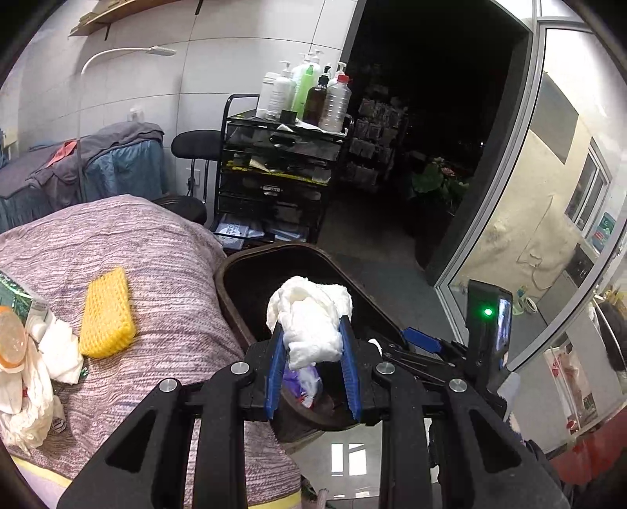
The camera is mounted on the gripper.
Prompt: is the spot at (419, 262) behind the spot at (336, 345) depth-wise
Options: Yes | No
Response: Yes

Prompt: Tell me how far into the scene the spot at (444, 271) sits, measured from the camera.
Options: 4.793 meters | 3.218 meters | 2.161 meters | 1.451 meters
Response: 1.451 meters

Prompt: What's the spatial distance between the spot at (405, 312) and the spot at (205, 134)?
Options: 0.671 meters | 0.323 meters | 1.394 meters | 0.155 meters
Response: 1.394 meters

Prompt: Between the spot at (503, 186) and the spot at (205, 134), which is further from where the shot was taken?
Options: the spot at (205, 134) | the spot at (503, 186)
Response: the spot at (503, 186)

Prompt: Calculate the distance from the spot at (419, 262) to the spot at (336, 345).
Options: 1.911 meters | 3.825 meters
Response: 1.911 meters

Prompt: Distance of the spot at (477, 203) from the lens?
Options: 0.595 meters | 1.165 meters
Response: 1.165 meters

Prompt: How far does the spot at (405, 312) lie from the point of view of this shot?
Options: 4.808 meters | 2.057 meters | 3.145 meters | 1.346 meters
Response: 1.346 meters

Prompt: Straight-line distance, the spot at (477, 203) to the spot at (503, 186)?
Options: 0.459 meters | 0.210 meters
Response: 0.210 meters

